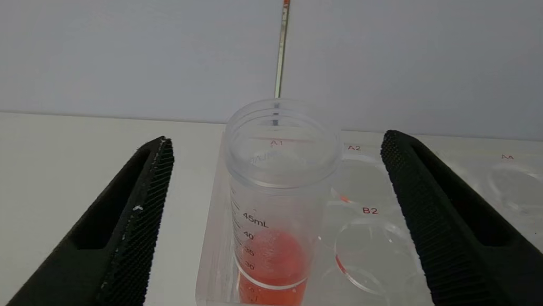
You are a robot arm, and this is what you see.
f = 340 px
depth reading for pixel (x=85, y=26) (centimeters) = 22.5
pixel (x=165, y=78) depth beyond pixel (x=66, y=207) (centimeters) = 4.3
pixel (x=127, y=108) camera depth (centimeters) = 27.3
